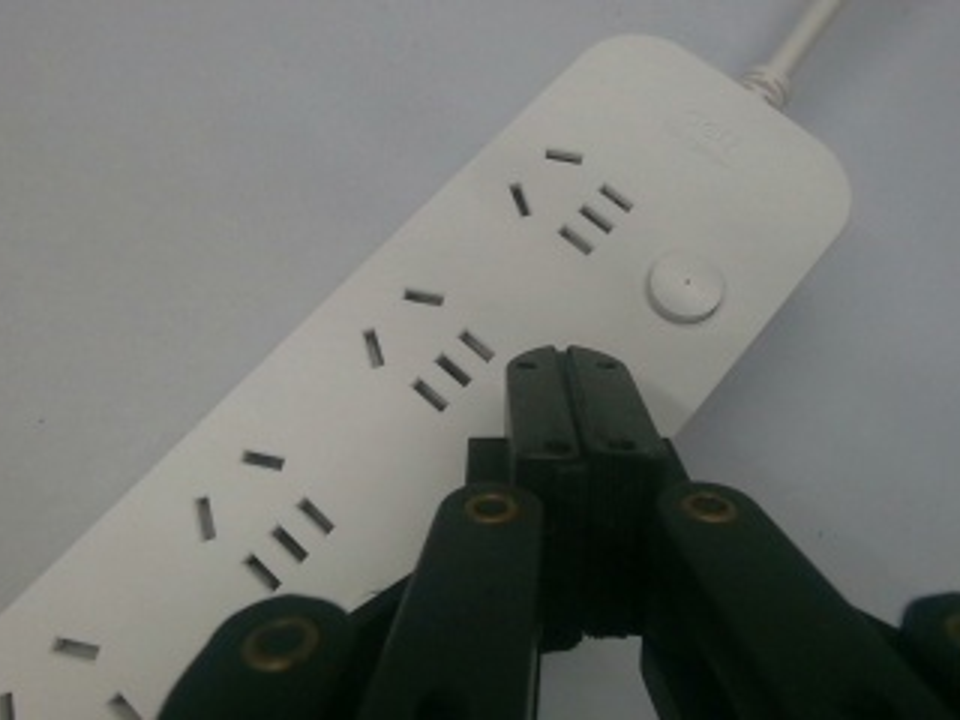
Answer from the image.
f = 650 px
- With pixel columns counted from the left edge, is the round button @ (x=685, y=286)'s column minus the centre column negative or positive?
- positive
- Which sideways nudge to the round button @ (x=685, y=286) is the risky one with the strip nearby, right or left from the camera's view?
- left
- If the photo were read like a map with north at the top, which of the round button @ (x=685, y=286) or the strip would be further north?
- the round button
